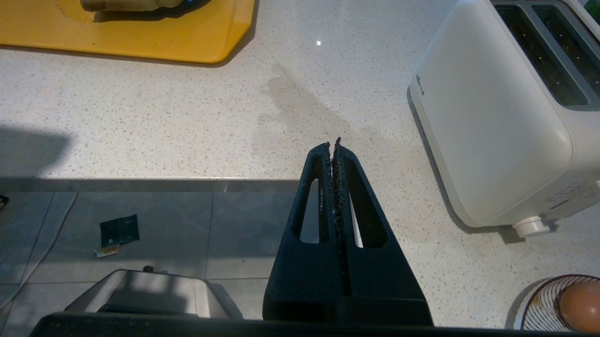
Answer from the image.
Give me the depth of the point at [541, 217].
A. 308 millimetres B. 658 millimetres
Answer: A
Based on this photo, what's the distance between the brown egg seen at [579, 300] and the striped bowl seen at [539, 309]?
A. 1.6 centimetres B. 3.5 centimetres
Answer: B
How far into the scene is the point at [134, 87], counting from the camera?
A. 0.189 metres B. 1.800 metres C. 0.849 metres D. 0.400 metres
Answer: D
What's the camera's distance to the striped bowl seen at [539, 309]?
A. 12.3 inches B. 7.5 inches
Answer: A
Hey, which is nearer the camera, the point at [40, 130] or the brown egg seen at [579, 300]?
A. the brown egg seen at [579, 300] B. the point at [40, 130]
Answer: A
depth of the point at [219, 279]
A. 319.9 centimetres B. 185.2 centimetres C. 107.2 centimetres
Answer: C
